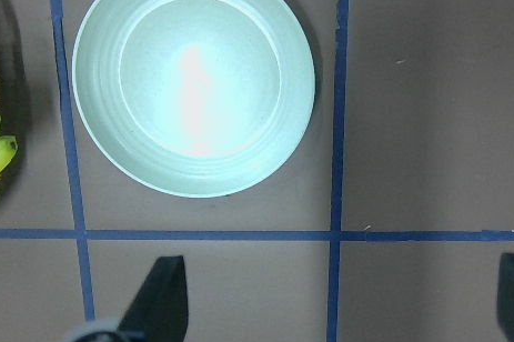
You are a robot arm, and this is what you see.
Prompt: I need to know whether the plate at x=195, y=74 is less than 10 cm from the hand's fingertips. Reply YES or NO.
Response: NO.

